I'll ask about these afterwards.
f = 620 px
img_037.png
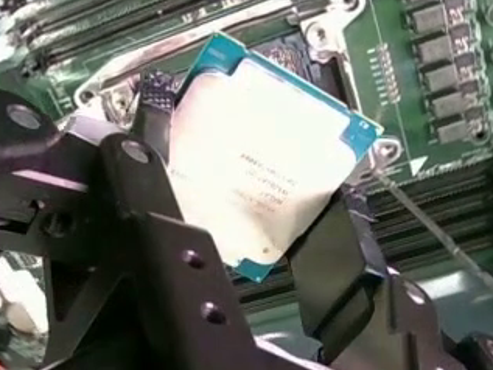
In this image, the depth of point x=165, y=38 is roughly 20.5 centimetres.
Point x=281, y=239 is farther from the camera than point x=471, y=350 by 4.0 centimetres.
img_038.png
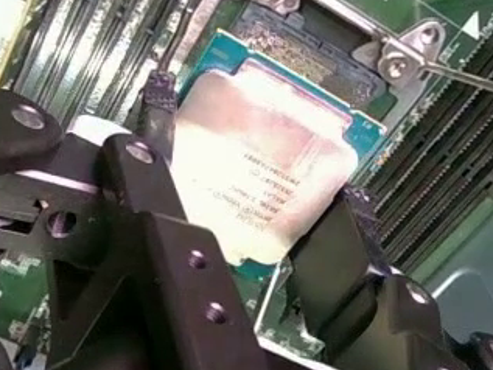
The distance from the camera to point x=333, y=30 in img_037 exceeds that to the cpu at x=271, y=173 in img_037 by 5.8 centimetres.
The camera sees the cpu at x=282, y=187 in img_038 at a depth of 14.6 centimetres.
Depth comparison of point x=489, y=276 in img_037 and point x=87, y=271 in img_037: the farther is point x=489, y=276 in img_037.
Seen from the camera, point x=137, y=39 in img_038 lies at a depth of 18.8 centimetres.
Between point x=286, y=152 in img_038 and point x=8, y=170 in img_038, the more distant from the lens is point x=286, y=152 in img_038.
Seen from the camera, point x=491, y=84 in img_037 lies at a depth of 21.9 centimetres.
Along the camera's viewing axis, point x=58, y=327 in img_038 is 10.1 centimetres out.
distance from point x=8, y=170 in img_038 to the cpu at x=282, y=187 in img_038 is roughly 6.9 centimetres
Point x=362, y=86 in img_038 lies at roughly 20.0 centimetres from the camera.
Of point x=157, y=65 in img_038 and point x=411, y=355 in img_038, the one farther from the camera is point x=157, y=65 in img_038.
